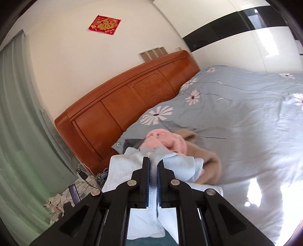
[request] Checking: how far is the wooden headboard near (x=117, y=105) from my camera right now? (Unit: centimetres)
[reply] 88.7
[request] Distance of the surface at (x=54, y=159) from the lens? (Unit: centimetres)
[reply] 75.4
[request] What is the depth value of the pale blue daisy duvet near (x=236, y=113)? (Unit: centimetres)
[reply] 58.0
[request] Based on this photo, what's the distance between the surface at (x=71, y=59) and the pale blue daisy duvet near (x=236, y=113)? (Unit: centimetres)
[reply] 146.6
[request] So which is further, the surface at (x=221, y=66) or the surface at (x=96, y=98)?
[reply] surface at (x=221, y=66)
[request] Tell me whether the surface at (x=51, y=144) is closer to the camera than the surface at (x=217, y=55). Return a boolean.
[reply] True
